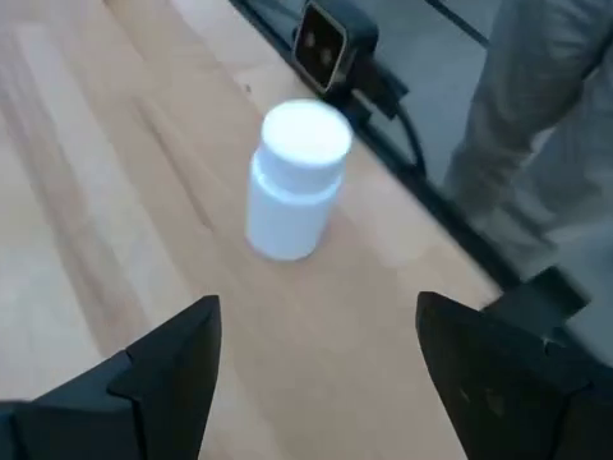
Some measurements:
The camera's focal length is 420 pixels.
Is the 0.076 m finger gap too small to fit the bottle? Reply YES or NO.
NO

Is the white cap near (307, 136) wider than a width of 0.08 m? Reply YES or NO.
NO

For the white cap near (307, 136) to reach the location of the bottle near (298, 159), what distances along the camera's left/right, up/down and forward/back are needed?
Left by 0.004 m, down by 0.010 m and back by 0.007 m

